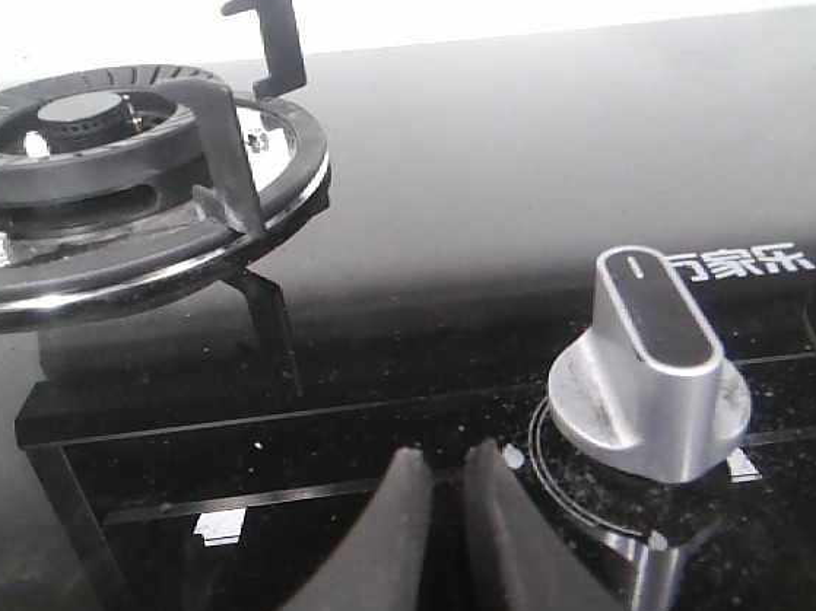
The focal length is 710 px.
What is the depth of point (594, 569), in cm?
14.0
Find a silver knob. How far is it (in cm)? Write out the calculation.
Position in the image: (653, 376)
Edges: (619, 469), (691, 297)
Size in pixels = √((691 - 619)² + (469 - 297)²) = 186 px
Real size ≈ 3.8 cm
Depth = focal length × real size / size in pixels = 710 × 3.8 / 186 = 14.5 cm
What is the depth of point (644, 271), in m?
0.154
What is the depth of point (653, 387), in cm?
13.3
